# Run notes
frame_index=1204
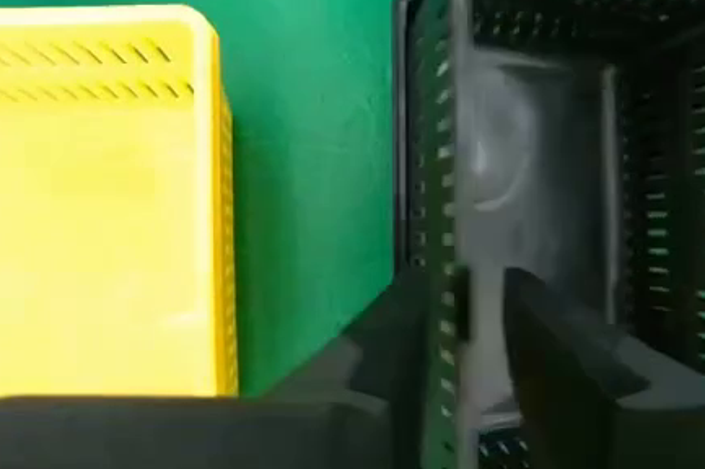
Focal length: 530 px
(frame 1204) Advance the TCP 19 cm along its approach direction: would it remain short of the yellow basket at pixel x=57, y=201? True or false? false
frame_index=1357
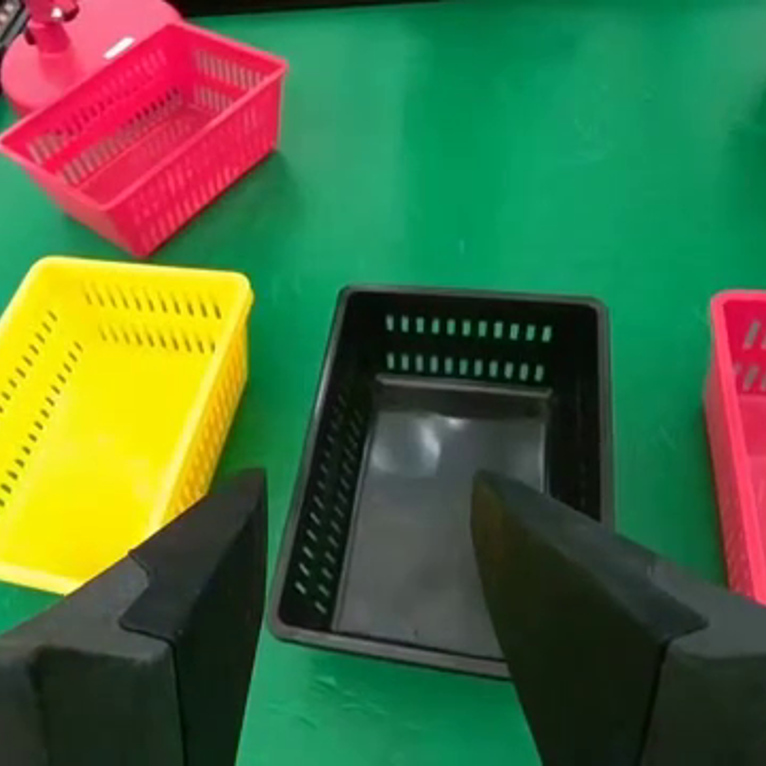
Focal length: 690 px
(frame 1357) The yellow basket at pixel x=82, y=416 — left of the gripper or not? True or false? true
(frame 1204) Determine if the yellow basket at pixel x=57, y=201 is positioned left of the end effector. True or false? true
